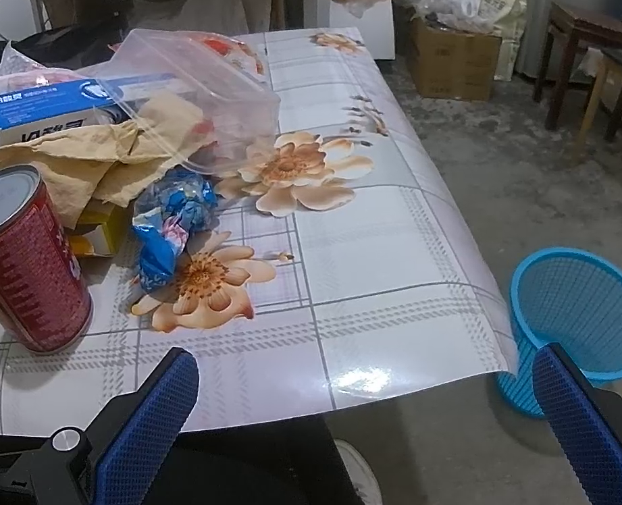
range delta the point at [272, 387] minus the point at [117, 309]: -3.7 centimeters
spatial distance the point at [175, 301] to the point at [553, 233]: 97.5 centimeters
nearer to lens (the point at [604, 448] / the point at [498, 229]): the point at [604, 448]
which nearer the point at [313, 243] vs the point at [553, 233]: the point at [313, 243]
